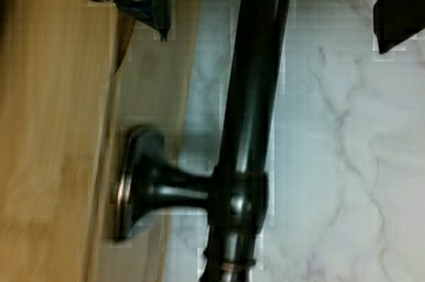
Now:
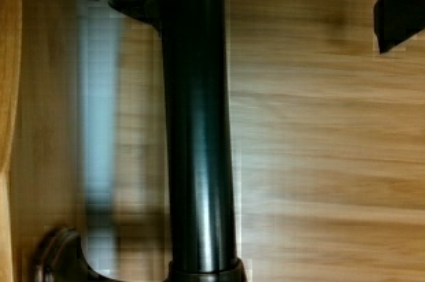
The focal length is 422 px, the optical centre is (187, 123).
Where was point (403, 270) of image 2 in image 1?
out of view
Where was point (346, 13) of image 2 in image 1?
out of view
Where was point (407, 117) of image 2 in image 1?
out of view
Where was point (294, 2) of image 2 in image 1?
out of view
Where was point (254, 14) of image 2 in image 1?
out of view
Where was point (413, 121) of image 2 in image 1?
out of view
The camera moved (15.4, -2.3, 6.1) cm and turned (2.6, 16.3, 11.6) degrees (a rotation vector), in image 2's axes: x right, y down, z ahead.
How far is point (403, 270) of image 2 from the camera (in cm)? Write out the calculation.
Match in image 1: out of view, so can't triangulate
Estimated depth: about 20.8 cm
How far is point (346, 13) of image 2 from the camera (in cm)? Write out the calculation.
Match in image 1: out of view, so can't triangulate
Estimated depth: about 21.0 cm
